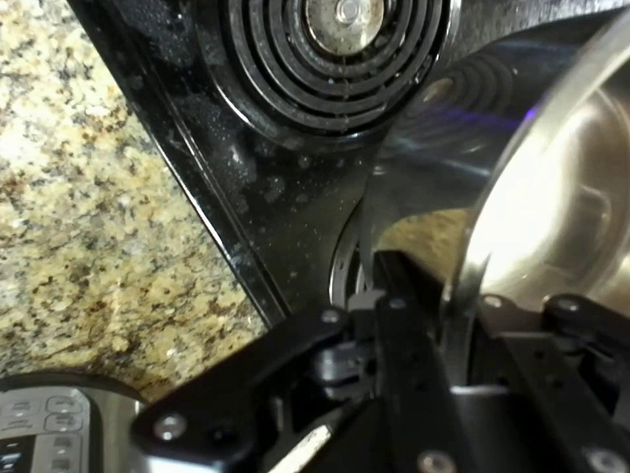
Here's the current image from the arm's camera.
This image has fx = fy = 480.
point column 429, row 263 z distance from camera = 139 mm
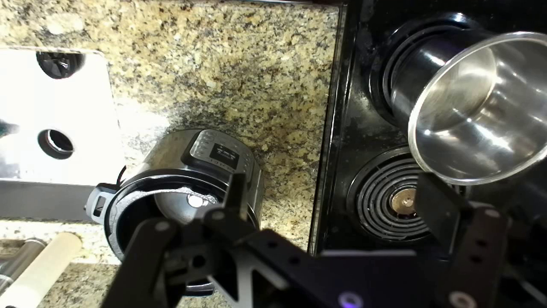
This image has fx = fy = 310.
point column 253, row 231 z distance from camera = 105 mm
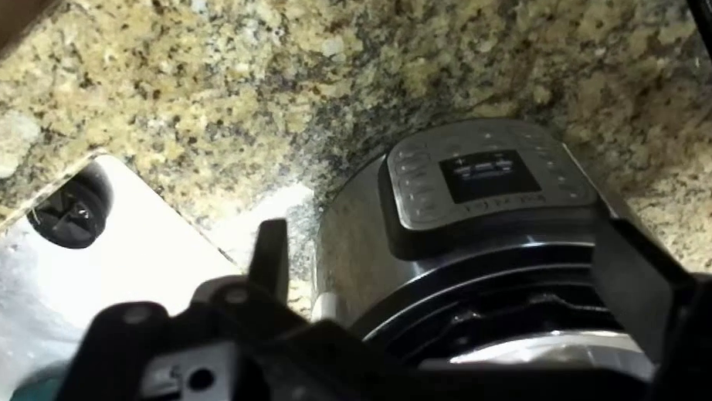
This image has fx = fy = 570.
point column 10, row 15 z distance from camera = 1239 mm
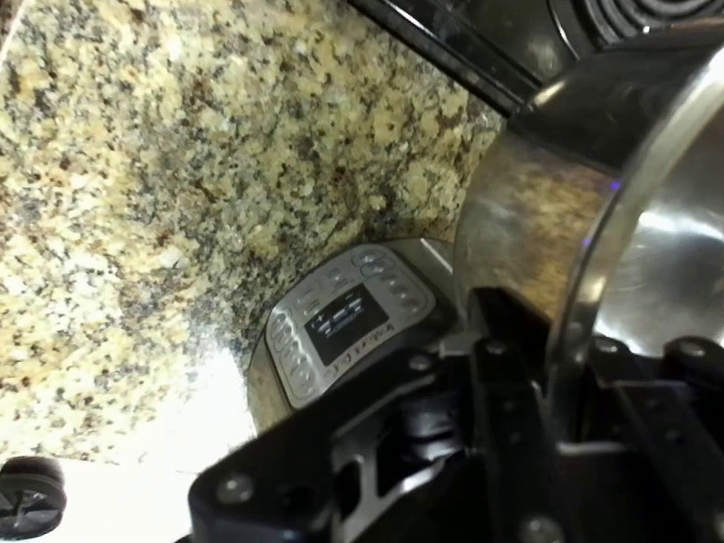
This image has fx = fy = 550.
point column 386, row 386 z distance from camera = 112 mm
